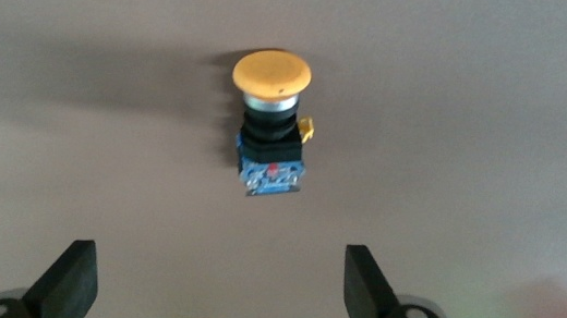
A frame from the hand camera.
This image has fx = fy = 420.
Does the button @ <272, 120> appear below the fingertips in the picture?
no
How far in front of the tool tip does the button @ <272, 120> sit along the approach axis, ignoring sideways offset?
0.055 metres
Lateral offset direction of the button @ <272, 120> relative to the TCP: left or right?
right
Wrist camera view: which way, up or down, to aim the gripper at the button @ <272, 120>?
up
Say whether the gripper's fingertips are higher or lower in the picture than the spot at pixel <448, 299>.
higher
